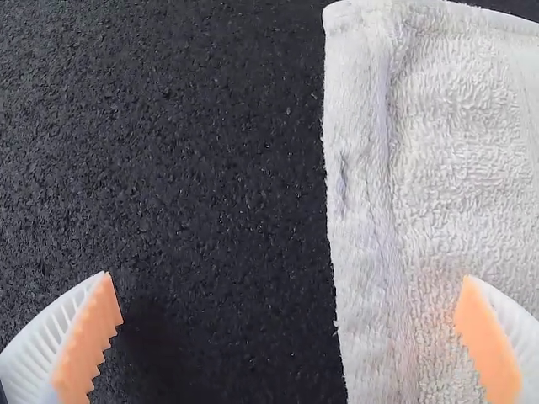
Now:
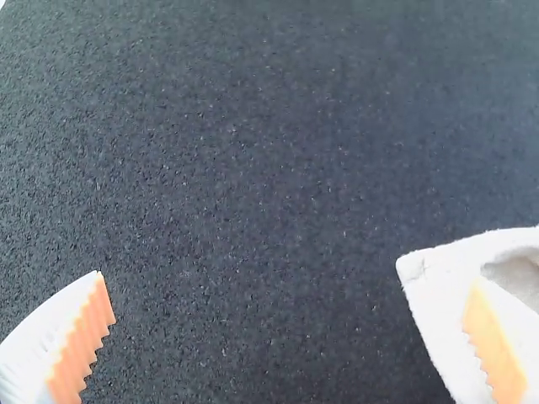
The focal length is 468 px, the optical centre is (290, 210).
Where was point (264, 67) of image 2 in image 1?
[145, 131]
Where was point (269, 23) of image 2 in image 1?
[167, 20]
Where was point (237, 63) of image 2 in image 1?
[100, 131]
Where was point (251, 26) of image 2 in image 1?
[134, 36]
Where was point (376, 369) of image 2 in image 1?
out of view
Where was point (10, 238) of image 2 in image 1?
out of view
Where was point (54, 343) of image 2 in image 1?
on the gripper
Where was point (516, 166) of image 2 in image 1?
out of view
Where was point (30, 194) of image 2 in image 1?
out of view
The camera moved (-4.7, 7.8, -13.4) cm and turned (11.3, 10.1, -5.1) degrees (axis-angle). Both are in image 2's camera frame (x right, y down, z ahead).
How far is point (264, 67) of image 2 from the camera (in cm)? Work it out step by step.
Match in image 1: (145, 131)
Lens distortion: too large to triangulate
Estimated depth: about 25.4 cm
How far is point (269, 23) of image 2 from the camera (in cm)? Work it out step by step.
Match in image 1: (167, 20)
Lens distortion: too large to triangulate
Estimated depth: about 27.4 cm
